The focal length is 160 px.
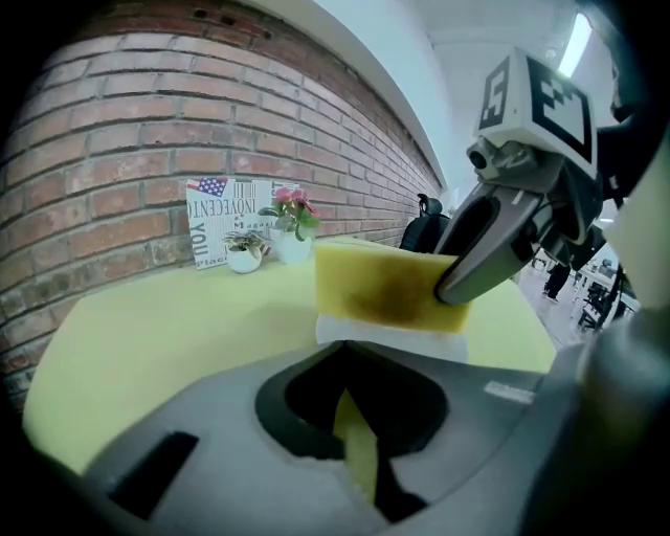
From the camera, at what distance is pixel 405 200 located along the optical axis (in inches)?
43.16

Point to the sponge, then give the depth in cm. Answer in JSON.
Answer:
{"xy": [383, 291], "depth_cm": 12.9}

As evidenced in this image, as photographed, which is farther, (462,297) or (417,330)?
(417,330)

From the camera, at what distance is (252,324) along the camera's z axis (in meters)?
0.15

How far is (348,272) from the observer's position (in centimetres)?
13.4

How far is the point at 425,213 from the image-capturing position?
109.9cm

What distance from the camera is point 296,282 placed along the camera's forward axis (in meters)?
0.25

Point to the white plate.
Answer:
[420, 342]

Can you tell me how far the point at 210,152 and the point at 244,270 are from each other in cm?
26.4

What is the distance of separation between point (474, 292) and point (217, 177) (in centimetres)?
44.4

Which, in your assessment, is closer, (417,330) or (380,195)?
(417,330)

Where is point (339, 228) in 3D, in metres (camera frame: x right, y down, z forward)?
(0.004, -0.147, 0.613)

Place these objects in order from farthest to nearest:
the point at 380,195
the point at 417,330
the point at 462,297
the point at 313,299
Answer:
1. the point at 380,195
2. the point at 313,299
3. the point at 417,330
4. the point at 462,297

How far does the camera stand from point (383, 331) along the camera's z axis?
0.15 meters

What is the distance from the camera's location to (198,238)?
0.768 feet

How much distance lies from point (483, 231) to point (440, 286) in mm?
53

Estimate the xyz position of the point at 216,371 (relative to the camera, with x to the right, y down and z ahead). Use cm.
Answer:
(-9.8, 8.5, 9.4)

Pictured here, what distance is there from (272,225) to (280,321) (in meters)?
0.21

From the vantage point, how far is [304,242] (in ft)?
1.02
